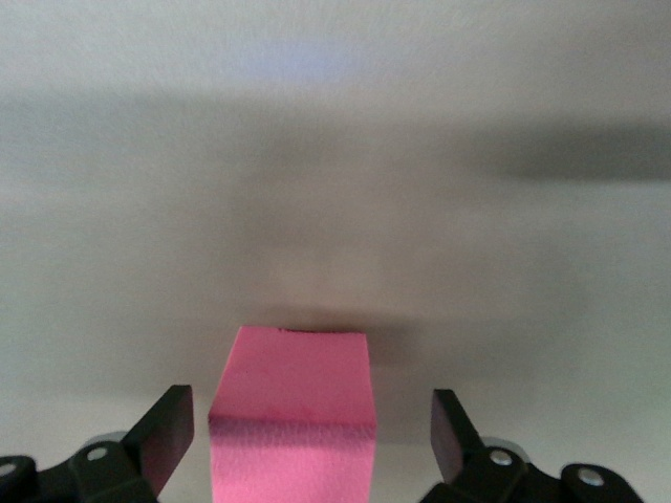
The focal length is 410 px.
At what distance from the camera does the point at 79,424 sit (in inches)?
8.62

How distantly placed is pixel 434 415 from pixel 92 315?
0.157m

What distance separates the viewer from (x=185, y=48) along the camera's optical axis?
0.137 metres

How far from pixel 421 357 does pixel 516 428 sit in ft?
0.244

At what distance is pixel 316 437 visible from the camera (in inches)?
5.52

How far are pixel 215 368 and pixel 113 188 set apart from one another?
96 millimetres

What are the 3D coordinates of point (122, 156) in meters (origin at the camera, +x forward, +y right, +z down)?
(0.154, -0.083, -0.038)

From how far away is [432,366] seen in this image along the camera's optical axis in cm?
20.0

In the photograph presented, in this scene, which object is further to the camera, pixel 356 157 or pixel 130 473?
pixel 356 157

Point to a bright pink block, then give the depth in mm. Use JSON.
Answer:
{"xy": [294, 367], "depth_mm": 166}

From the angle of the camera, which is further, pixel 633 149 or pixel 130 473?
pixel 633 149

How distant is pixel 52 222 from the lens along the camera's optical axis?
16.7 centimetres

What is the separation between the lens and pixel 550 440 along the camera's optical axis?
22.3 cm

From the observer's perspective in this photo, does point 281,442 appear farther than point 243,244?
No

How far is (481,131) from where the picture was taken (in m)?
0.149

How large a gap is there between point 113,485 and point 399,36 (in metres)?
0.149

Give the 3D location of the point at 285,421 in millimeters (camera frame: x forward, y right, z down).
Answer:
(140, -18, 57)

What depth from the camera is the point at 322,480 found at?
0.486ft
